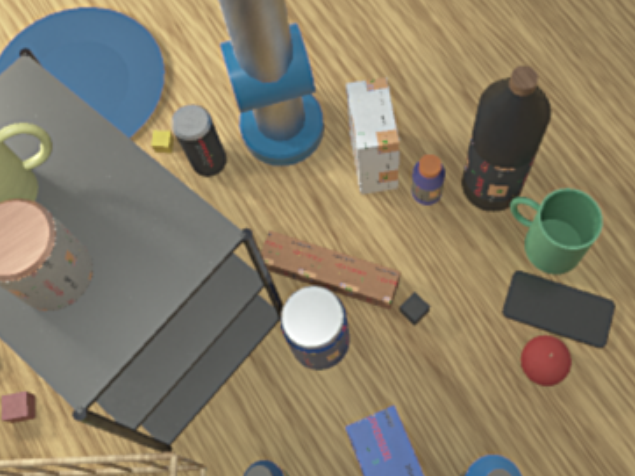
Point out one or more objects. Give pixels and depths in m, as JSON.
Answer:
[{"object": "phone", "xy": [558, 310], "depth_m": 1.141}, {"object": "cube", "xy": [18, 406], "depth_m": 1.134}, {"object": "can", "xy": [199, 139], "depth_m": 1.131}]

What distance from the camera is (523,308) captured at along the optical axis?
1146 mm

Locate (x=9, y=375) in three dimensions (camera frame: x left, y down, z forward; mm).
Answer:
(402, 177, 1179)

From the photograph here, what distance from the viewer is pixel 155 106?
4.191 feet

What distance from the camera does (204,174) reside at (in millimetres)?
1238

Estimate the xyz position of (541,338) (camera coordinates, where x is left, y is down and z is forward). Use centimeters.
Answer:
(-28.8, 12.8, 109.1)

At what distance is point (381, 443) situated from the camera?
92.2 cm

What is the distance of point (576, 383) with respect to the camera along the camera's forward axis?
3.666ft

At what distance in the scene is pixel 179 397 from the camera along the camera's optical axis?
3.746 ft

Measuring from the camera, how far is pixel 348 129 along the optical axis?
1.259 metres

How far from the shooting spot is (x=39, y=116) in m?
0.910
